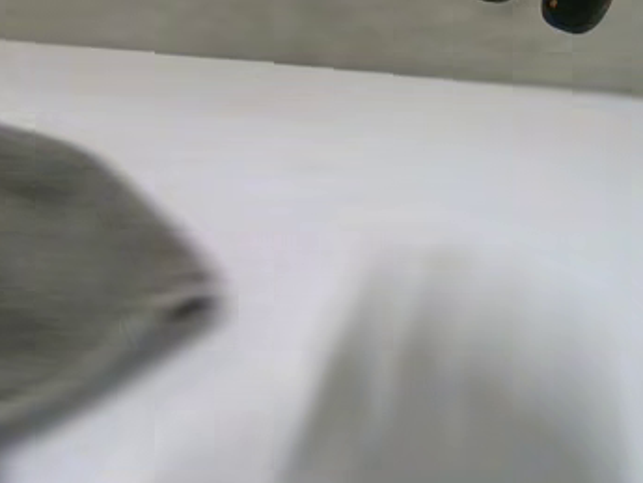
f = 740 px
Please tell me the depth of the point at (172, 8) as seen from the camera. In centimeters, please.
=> About 68.1cm from the camera.
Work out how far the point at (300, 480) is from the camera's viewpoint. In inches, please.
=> 10.6in.
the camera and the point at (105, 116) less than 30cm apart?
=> no
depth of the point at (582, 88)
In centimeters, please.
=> Somewhere near 61.4cm.
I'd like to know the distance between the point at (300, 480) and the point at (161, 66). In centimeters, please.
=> About 46.8cm.
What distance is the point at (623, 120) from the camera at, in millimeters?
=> 547mm from the camera.
